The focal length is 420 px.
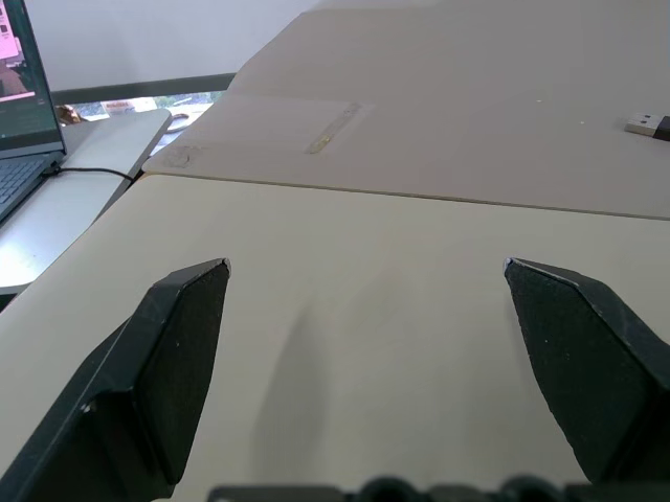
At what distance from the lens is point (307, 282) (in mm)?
160

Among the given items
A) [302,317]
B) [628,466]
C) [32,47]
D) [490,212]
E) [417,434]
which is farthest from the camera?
[32,47]

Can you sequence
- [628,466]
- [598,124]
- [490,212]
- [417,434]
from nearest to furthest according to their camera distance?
1. [628,466]
2. [417,434]
3. [490,212]
4. [598,124]

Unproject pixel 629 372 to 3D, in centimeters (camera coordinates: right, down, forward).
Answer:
(4.5, 1.8, 6.2)

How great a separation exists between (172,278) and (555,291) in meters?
0.08

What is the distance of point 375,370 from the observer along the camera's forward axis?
4.90 inches

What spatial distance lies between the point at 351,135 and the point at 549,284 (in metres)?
0.18

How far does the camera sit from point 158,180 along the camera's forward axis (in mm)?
233

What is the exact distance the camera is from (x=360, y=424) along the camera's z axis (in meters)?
0.11

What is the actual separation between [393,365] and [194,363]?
6.5 centimetres

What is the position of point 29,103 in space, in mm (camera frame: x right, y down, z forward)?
(-399, -196, 535)

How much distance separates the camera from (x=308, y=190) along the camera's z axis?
210 millimetres

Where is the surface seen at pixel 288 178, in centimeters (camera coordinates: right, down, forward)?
(-2.5, -4.0, 22.1)

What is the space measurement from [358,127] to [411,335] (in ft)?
0.52

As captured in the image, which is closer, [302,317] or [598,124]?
[302,317]

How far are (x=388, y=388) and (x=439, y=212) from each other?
8.9 centimetres

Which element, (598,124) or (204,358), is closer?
(204,358)

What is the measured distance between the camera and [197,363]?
7.9cm

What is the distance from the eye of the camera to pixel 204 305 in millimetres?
84

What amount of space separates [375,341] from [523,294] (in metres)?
0.05

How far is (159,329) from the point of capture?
0.216ft

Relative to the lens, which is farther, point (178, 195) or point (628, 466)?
point (178, 195)

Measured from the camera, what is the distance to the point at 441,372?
115 mm
